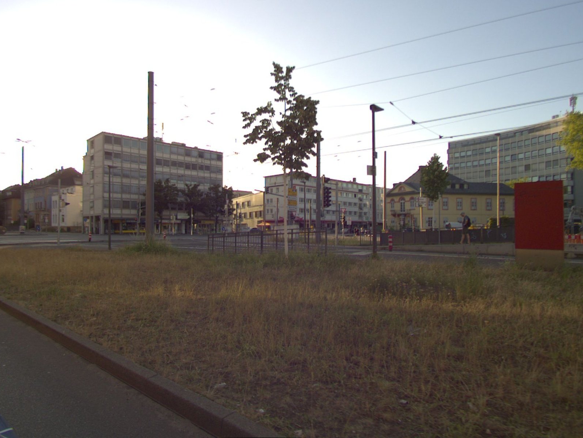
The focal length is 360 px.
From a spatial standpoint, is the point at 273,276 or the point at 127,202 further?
the point at 127,202

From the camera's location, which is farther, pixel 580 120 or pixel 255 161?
pixel 580 120

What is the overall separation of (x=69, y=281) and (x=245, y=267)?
4601 mm

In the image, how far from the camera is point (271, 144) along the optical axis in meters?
11.7

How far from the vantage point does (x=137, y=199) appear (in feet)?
240

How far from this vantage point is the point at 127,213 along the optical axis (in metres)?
71.7

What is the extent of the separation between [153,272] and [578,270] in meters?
10.4

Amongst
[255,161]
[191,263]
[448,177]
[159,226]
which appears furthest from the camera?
[159,226]

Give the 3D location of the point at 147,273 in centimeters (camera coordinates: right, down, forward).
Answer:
(-430, 159, 1055)

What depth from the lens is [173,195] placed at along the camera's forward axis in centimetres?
7324

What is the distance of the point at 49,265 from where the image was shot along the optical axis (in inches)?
452

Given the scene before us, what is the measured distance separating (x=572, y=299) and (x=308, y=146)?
7.38 m

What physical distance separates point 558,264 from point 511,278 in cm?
150

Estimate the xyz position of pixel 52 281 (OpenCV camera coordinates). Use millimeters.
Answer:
(-5948, 1517, 8628)

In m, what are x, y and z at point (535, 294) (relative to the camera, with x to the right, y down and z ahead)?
(4.00, 1.21, 6.33)

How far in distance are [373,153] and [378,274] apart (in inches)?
174

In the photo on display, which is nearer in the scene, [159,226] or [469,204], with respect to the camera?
[159,226]

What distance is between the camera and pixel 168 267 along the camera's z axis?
11.8m

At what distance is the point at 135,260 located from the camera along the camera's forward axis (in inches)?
572

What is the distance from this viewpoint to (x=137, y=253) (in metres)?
15.4

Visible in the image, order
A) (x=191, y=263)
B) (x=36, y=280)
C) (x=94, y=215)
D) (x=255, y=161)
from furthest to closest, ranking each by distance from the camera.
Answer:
(x=94, y=215) → (x=191, y=263) → (x=255, y=161) → (x=36, y=280)

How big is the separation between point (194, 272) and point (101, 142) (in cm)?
6980

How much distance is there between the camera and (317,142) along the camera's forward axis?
37.4 feet
